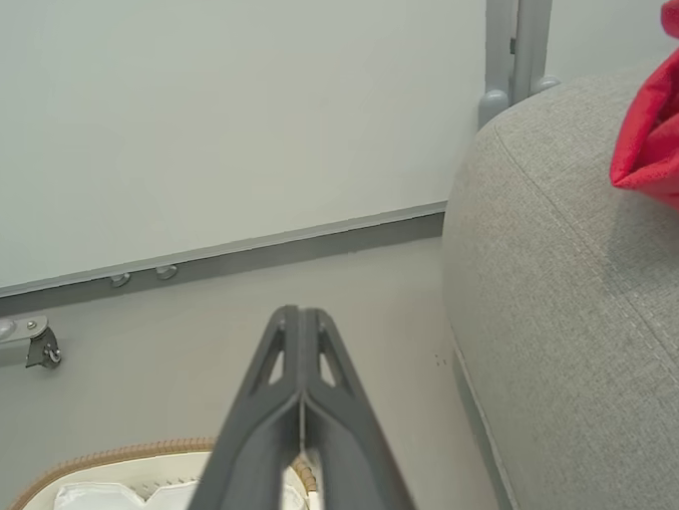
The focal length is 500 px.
**Question:** Checking: how far is the seat at pixel x=665, y=372 from my camera right now? Roughly is fine.
**Answer:** about 23 centimetres

**Question:** Tell me the depth offset from pixel x=473, y=146 to pixel x=6, y=275. Roughly is fine.
**Answer:** about 34 centimetres

**Question:** At what distance from the camera does pixel x=328, y=417 appear? Roughly is fine.
**Answer:** about 7 centimetres

**Question:** Say whether pixel x=56, y=263 sits closer to the lens than pixel x=118, y=144 does.
**Answer:** no

**Question:** Depth comparison between pixel x=110, y=360 and pixel x=90, y=283: which is farther?
**Answer:** pixel x=90, y=283

**Question:** what is distance between pixel x=56, y=263 and pixel x=328, y=417
Roughly is fine.
**Answer:** about 85 centimetres

**Question:** How far would I have to move to get from pixel x=90, y=283 to the seat at pixel x=665, y=372 in a straight line? Roughly is fine.
**Answer:** about 92 centimetres

